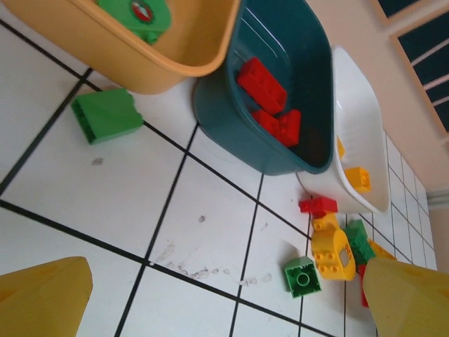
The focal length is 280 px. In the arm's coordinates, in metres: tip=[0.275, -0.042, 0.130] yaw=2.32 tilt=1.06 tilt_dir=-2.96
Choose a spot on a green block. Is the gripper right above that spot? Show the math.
Green block: pixel (107, 116)
Going straight down, the gripper lands at: (95, 272)
Offset right in the picture ≈ -0.014 m (measured parallel to the ground, though from here the point appears right of the landing spot)
Offset up in the picture ≈ 0.102 m
Picture right, in the arm's axes = (cos(yaw), sin(yaw)) = (cos(2.32), sin(2.32)) = (-0.681, 0.732)
Picture up, in the arm's axes = (-sin(yaw), cos(yaw)) = (-0.732, -0.681)
Move = offset right × picture right + offset up × picture up = -0.014 × (-0.681, 0.732) + 0.102 × (-0.732, -0.681) = (-0.065, -0.080) m
Goal = tip + move = (0.275, -0.042) + (-0.065, -0.080) = (0.210, -0.122) m
Length of the move = √((-0.065)² + (-0.080)²) = 0.103 m
Lined up (within 0.02 m)? 0.103 ≥ 0.02, so no
